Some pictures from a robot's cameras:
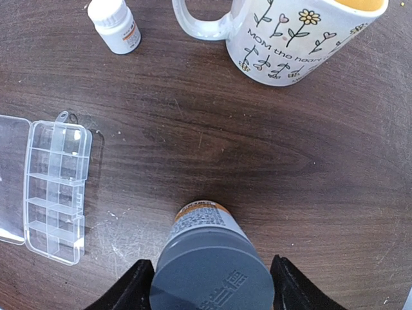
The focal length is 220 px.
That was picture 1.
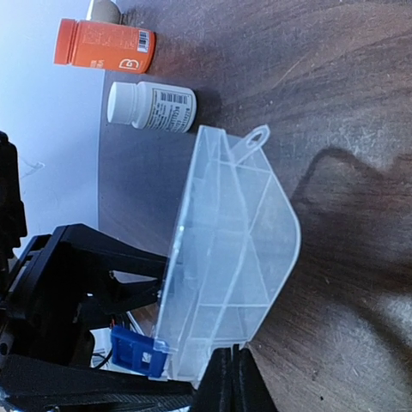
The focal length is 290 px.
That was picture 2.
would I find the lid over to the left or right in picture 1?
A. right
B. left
B

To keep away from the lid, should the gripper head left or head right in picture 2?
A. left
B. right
B

